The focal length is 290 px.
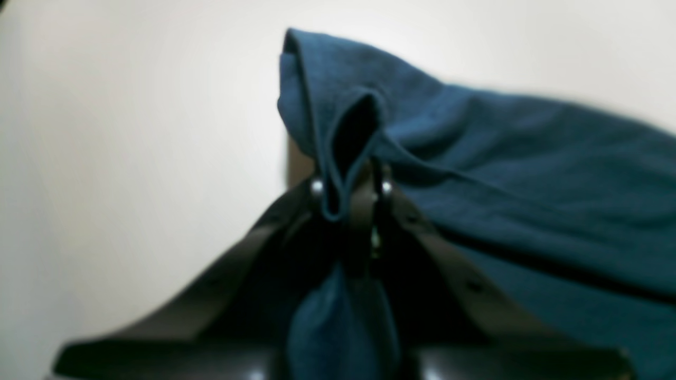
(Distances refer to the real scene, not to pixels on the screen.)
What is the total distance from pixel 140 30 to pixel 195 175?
0.116 meters

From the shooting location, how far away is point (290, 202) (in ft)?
0.319

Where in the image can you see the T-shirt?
(527, 174)

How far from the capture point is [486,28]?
0.175 metres

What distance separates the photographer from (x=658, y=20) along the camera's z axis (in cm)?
17.2

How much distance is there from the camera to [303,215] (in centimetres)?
9.1

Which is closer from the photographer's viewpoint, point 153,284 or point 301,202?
point 301,202

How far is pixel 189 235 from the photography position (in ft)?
0.491

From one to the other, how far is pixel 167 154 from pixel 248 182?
5.2 cm

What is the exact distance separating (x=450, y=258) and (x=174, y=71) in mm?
193

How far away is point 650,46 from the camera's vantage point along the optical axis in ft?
0.551

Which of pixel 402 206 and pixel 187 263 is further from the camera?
pixel 187 263

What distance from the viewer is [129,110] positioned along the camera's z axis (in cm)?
17.3

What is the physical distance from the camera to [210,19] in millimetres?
187

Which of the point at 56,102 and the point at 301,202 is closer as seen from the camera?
the point at 301,202

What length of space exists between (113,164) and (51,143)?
4.7cm

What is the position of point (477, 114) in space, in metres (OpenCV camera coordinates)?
(0.073, -0.043, 0.156)

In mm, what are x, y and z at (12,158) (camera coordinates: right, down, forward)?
(-201, -21, 170)
